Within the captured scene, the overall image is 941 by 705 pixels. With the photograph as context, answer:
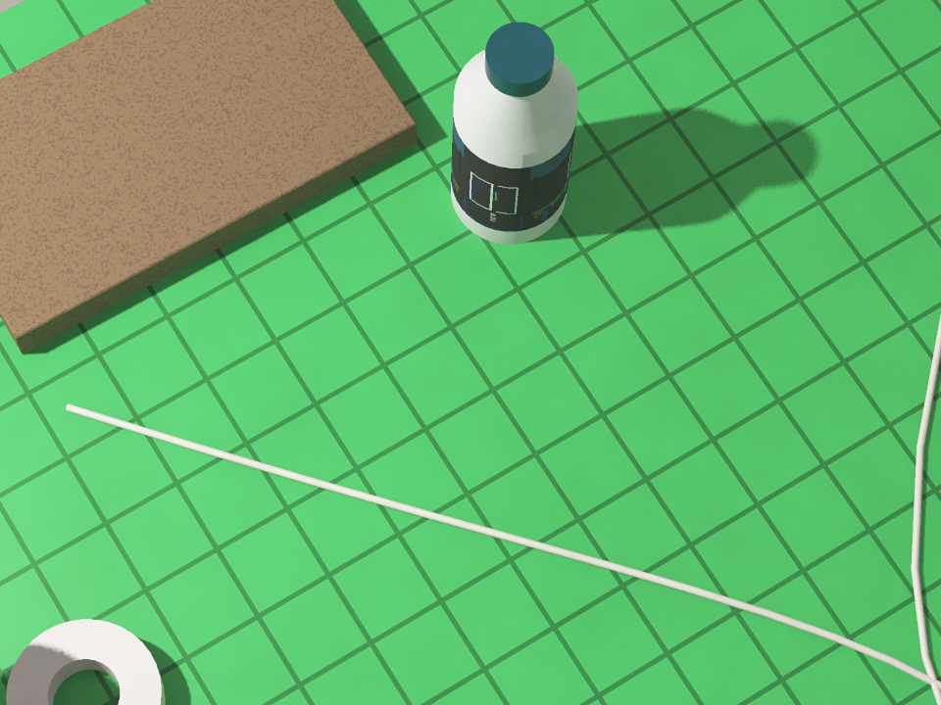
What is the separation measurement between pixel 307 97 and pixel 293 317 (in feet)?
0.354

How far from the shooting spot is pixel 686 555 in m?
1.212

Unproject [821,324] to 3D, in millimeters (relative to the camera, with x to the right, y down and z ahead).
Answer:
(167, -13, 1254)

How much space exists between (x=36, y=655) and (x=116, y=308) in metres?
0.176

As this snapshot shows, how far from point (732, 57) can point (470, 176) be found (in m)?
0.172

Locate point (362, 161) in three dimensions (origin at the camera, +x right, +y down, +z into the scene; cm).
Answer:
(-5.2, -9.2, 126.7)

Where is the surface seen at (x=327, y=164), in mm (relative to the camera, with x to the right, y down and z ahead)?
(-68, -90, 1255)

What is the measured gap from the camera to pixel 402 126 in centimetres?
126.3

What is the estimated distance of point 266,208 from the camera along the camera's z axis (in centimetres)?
125.1

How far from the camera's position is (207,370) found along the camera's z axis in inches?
48.80

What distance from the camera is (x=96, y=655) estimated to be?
117.0 cm

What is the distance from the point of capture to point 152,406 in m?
1.232

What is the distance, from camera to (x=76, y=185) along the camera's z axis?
1.249 m

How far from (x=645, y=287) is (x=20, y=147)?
0.305 meters

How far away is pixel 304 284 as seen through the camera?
1256mm

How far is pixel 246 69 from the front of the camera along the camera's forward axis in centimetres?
127.2

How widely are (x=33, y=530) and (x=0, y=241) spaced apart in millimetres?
138

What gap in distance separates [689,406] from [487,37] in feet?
0.707
